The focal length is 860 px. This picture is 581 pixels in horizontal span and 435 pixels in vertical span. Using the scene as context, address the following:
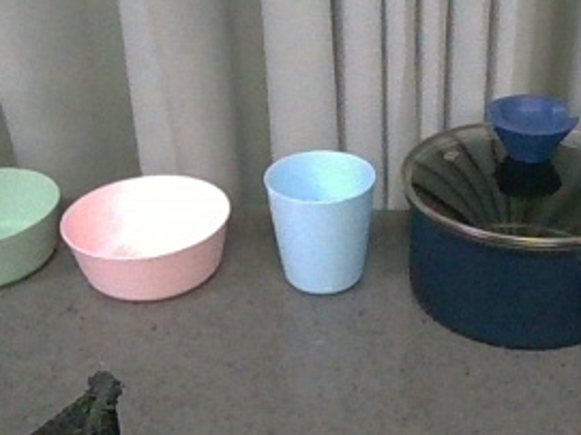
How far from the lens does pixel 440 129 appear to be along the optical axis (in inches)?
25.89

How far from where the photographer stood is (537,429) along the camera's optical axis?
47.4 cm

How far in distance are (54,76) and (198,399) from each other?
31.5 centimetres

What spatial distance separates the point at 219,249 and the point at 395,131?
0.162m

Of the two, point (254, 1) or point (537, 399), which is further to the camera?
point (254, 1)

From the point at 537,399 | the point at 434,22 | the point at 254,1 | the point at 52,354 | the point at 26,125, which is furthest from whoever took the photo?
the point at 26,125

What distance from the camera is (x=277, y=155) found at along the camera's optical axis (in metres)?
0.692

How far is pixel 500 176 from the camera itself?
1.835ft

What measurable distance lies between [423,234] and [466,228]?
0.047 meters

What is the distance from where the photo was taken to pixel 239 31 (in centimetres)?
67.2

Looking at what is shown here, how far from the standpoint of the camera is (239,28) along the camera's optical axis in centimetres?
67.1

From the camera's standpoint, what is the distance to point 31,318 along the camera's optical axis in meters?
0.603

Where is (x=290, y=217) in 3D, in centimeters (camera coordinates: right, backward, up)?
(0.1, -57.3, 0.0)

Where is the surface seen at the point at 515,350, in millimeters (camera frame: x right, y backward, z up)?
(145, -537, -86)

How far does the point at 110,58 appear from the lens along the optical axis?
705 mm

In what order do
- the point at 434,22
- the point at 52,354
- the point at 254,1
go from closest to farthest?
the point at 52,354 < the point at 434,22 < the point at 254,1

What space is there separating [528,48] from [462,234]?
19.0 cm

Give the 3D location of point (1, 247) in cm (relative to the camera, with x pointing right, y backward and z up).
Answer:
(-19.9, -62.4, -2.1)

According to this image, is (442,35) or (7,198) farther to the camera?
(7,198)

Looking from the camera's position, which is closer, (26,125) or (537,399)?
(537,399)

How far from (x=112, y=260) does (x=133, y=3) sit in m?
0.191

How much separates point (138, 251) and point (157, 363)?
0.473 ft

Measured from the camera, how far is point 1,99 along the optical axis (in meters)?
0.701
